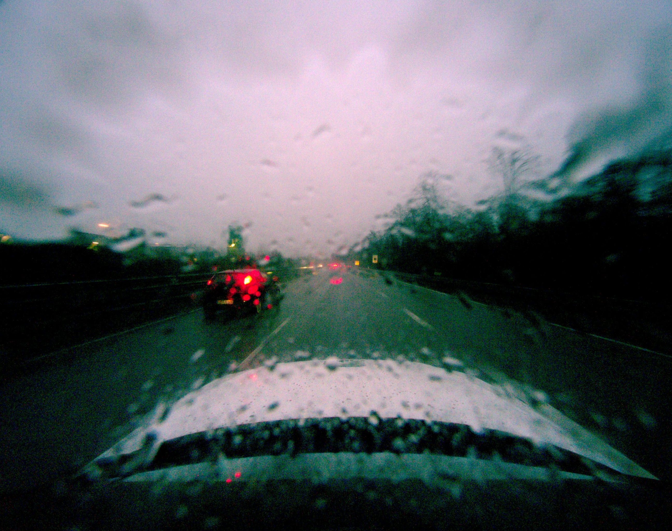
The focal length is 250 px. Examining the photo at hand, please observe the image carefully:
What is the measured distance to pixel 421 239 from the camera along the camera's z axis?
31438mm

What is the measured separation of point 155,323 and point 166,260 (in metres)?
28.4

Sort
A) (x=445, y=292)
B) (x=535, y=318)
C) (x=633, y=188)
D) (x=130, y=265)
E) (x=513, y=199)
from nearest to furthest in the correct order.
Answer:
(x=535, y=318)
(x=445, y=292)
(x=130, y=265)
(x=633, y=188)
(x=513, y=199)

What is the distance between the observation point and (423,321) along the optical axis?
6.75 meters

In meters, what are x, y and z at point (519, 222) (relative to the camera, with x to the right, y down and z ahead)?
(10.21, -2.32, 14.39)

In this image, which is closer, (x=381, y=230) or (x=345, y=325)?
(x=345, y=325)

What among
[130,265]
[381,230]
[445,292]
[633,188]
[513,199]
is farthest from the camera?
[381,230]

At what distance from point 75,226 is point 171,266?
8867 millimetres

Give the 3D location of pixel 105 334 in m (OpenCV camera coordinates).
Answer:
(-5.33, 1.58, 5.69)

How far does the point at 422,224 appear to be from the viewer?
31642 millimetres

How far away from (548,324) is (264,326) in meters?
7.32

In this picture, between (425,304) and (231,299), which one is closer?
(231,299)

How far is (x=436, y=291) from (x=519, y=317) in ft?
24.7

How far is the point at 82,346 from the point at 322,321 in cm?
495

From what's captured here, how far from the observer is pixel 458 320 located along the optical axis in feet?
23.0

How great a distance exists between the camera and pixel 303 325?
21.5 feet

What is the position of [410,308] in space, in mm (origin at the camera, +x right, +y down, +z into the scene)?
(2439, 1524, 8738)

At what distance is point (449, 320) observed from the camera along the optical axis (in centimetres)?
699

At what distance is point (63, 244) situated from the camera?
782 inches

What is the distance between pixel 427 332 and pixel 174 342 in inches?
225

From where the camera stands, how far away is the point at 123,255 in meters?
24.0

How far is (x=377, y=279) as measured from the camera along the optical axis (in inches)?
2424

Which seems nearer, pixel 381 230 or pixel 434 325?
pixel 434 325
